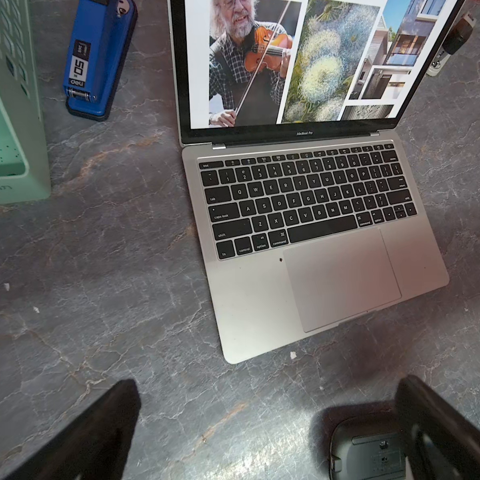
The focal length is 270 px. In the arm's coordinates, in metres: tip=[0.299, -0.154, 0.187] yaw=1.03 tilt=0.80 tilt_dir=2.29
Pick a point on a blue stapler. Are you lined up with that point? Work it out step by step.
Blue stapler: pixel (106, 19)
Where the gripper would land if lowered straight down: (211, 348)
Error right in the image ≈ -0.121 m
Error up in the image ≈ 0.283 m
Image right, in the arm's axes = (cos(yaw), sin(yaw)) = (cos(1.03), sin(1.03)) = (0.515, 0.857)
Image up, in the arm's axes = (-sin(yaw), cos(yaw)) = (-0.857, 0.515)
Move = error right × image right + error up × image up = -0.121 × (0.515, 0.857) + 0.283 × (-0.857, 0.515) = (-0.305, 0.042) m
New position = tip + move = (0.299, -0.154) + (-0.305, 0.042) = (-0.006, -0.112) m
Distance to move = √((-0.305)² + 0.042²) = 0.308 m
Lined up (within 0.02 m)? 0.308 ≥ 0.02, so no
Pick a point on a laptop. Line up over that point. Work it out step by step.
Laptop: pixel (298, 77)
Where the gripper would land if lowered straight down: (211, 348)
Error right in the image ≈ 0.066 m
Error up in the image ≈ 0.249 m
Image right, in the arm's axes = (cos(yaw), sin(yaw)) = (cos(1.03), sin(1.03)) = (0.515, 0.857)
Image up, in the arm's axes = (-sin(yaw), cos(yaw)) = (-0.857, 0.515)
Move = error right × image right + error up × image up = 0.066 × (0.515, 0.857) + 0.249 × (-0.857, 0.515) = (-0.179, 0.185) m
New position = tip + move = (0.299, -0.154) + (-0.179, 0.185) = (0.120, 0.031) m
Distance to move = √((-0.179)² + 0.185²) = 0.257 m
Lined up already (within 0.02 m)? 0.257 ≥ 0.02, so no
